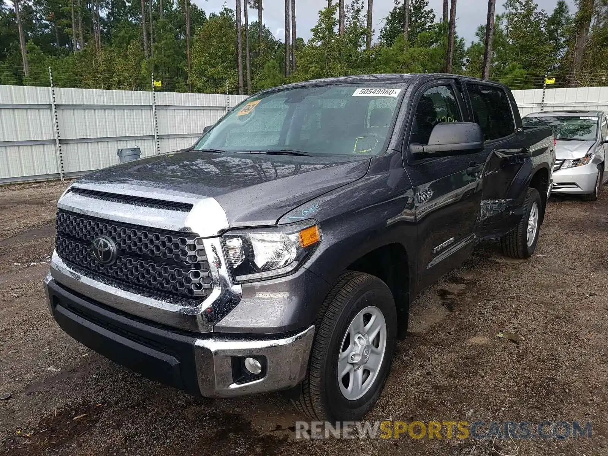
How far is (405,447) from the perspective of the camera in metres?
2.36

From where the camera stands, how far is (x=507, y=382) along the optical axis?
2.91 m

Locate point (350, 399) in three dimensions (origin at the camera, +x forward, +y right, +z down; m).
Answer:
(2.43, 0.24, 0.90)

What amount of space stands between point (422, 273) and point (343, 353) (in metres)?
0.94

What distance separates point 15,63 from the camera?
50.0 meters

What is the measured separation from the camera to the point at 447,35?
26547 millimetres

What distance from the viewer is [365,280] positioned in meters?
2.40

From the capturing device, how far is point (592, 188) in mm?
8305

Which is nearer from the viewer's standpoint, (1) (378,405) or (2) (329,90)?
(1) (378,405)

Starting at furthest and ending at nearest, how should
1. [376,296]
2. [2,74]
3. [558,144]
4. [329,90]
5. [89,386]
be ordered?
[2,74] → [558,144] → [329,90] → [89,386] → [376,296]

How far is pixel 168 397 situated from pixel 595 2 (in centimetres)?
3253

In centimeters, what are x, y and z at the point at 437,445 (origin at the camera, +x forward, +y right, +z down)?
(236, 68, 111)

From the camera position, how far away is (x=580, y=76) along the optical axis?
25.3 metres

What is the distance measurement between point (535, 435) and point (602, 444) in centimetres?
31

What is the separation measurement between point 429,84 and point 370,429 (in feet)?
7.71

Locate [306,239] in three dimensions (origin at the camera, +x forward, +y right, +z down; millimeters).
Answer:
(2051, 9, 53)

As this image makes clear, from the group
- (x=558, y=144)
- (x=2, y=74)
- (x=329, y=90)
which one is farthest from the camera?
(x=2, y=74)

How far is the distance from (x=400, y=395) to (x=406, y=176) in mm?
1325

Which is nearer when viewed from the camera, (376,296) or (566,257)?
(376,296)

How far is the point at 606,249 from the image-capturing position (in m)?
5.81

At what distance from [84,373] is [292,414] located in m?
1.46

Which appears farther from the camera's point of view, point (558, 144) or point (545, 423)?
point (558, 144)

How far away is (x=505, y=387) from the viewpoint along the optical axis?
113 inches
